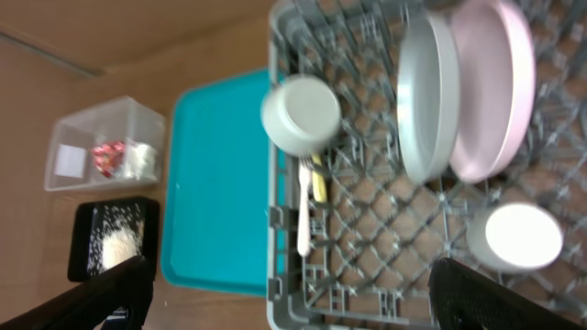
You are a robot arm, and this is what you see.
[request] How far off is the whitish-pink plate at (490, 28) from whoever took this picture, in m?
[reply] approximately 0.280 meters
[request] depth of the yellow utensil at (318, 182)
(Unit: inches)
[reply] approximately 17.9 inches
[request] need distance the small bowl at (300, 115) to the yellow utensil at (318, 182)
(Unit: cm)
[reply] approximately 11.0 centimeters
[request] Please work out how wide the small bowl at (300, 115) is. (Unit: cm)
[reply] approximately 11.3 centimeters
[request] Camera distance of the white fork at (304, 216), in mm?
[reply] approximately 461 millimeters
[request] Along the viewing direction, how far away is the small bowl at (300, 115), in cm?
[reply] approximately 40.4 centimeters
